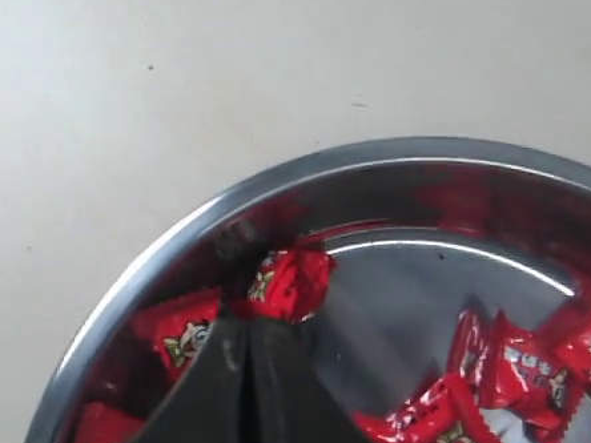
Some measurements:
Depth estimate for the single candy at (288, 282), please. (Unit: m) 0.199 m
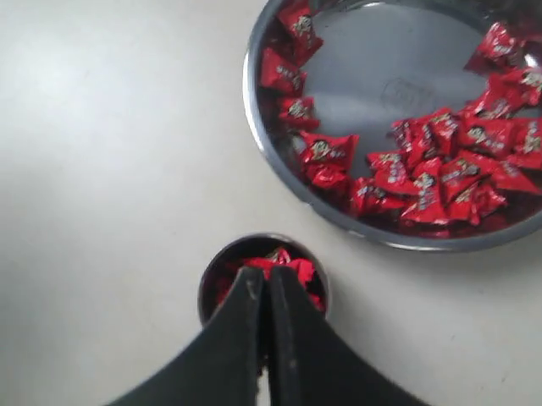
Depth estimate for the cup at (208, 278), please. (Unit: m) 0.210 m
